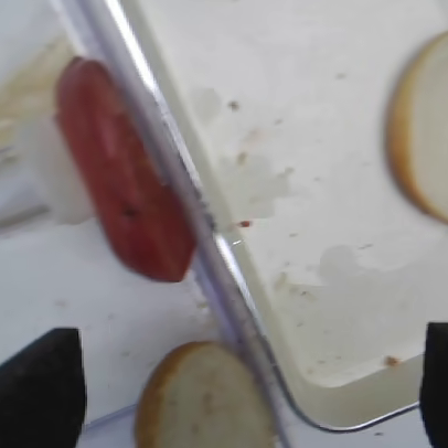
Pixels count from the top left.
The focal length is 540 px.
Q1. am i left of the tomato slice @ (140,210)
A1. no

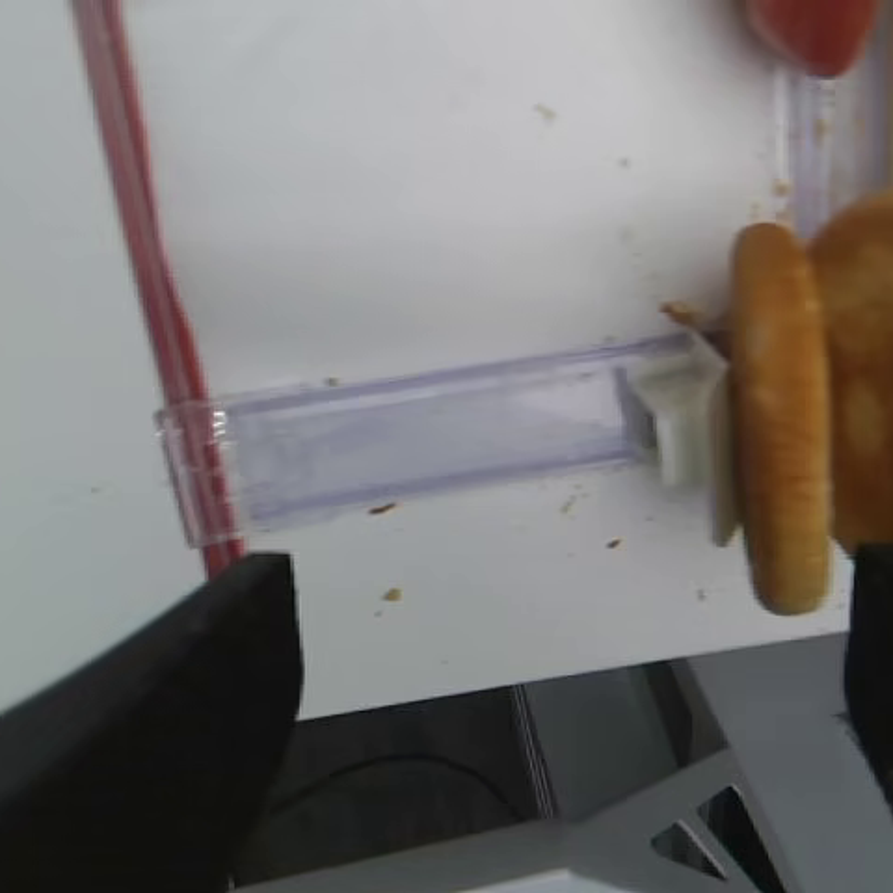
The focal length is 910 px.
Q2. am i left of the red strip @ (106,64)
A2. no

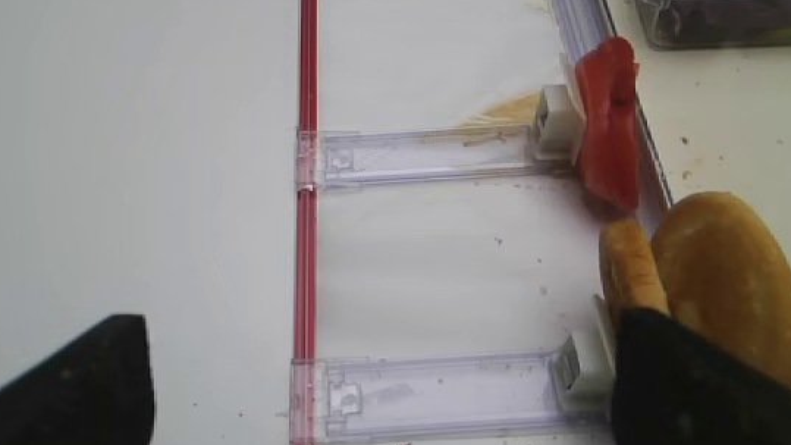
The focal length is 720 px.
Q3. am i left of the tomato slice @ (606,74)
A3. yes

